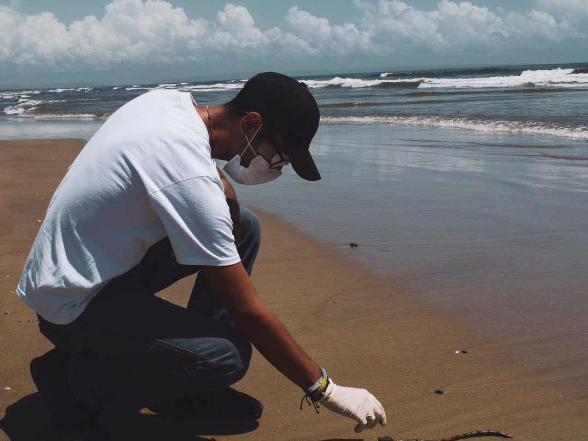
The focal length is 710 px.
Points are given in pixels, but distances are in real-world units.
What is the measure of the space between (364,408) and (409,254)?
2585mm

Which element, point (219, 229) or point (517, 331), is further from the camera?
point (517, 331)

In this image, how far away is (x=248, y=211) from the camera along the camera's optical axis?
2772 mm

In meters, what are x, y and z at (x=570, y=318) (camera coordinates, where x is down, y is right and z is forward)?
(0.47, 1.33, 3.48)

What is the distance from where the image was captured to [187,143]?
197cm

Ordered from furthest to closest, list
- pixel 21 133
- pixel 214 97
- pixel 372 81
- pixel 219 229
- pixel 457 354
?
pixel 372 81 → pixel 214 97 → pixel 21 133 → pixel 457 354 → pixel 219 229

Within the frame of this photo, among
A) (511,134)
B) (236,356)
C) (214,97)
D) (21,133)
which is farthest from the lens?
(214,97)

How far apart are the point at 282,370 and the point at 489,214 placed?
4144 millimetres

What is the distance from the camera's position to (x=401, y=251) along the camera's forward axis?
4814 millimetres

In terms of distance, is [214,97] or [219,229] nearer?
[219,229]

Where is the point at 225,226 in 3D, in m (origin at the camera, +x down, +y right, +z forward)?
(0.02, -0.19, 1.94)

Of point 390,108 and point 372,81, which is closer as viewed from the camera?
point 390,108

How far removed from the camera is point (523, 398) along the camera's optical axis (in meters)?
2.68

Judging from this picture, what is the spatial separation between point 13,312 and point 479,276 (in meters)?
2.59

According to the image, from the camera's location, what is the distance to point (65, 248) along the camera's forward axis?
212 centimetres

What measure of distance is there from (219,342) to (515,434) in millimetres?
1040

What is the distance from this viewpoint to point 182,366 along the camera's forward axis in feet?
7.39

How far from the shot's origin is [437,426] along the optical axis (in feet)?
8.13

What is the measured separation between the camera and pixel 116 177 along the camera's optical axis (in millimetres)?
1993

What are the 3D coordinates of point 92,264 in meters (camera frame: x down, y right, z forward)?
(0.13, -0.61, 2.12)

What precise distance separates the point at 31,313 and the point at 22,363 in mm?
574

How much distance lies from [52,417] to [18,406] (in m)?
0.32

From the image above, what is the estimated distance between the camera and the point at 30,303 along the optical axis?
223cm
